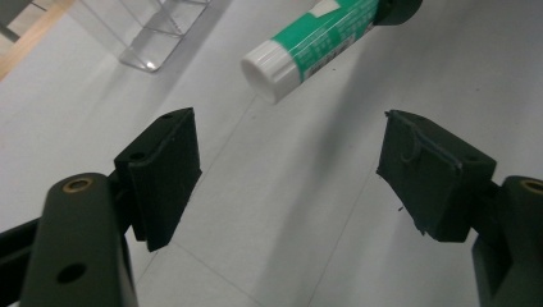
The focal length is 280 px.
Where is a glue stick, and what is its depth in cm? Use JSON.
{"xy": [287, 59], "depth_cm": 11.5}
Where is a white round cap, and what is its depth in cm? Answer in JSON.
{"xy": [268, 64], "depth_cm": 11.4}
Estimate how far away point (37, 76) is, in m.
0.29
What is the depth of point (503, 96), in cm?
15.2
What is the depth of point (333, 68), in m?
0.19
